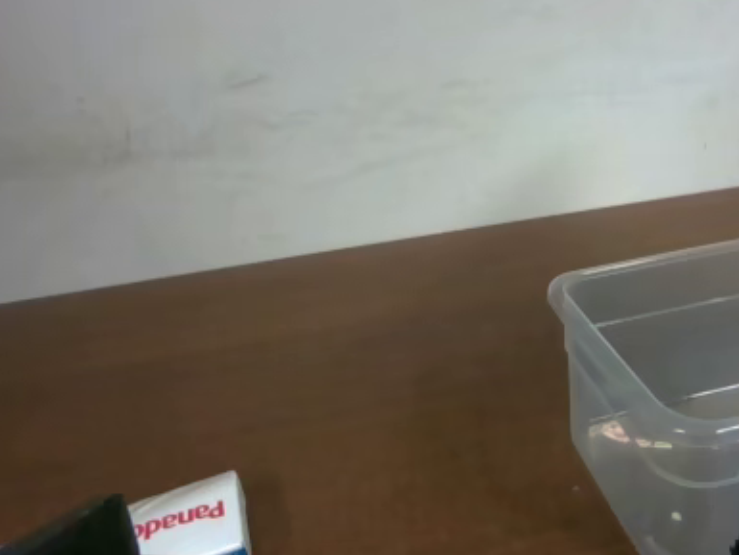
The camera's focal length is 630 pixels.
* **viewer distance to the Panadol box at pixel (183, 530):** 30 centimetres
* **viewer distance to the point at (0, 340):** 56 centimetres
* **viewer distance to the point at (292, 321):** 52 centimetres
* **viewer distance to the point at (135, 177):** 59 centimetres
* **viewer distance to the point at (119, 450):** 40 centimetres
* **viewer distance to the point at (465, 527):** 30 centimetres
